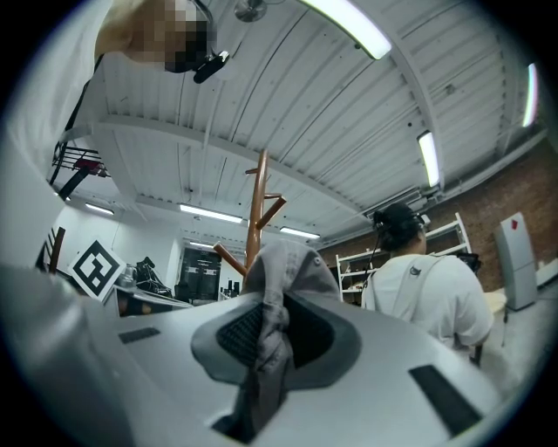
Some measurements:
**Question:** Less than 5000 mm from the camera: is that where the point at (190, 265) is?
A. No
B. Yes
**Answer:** B.

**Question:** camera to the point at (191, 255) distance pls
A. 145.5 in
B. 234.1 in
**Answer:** A.

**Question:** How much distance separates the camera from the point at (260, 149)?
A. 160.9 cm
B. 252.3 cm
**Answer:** A.

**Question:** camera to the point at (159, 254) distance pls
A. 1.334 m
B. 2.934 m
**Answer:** B.

